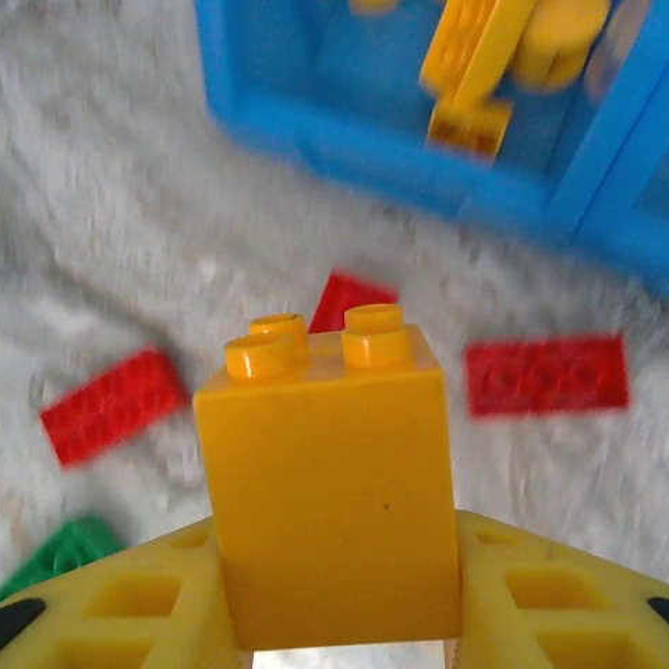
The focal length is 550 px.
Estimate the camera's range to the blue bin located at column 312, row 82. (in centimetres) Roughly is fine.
About 27 centimetres from the camera.

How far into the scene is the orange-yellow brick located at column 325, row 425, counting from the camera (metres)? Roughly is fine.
The camera is 0.07 metres from the orange-yellow brick located at column 325, row 425.

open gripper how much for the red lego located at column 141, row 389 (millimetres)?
Around 31 millimetres, I'd say.

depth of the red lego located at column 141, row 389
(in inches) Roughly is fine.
About 10 inches from the camera.

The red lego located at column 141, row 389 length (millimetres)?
66 millimetres end to end.

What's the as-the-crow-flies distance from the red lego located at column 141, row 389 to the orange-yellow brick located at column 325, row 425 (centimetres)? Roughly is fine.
Roughly 20 centimetres in a straight line.

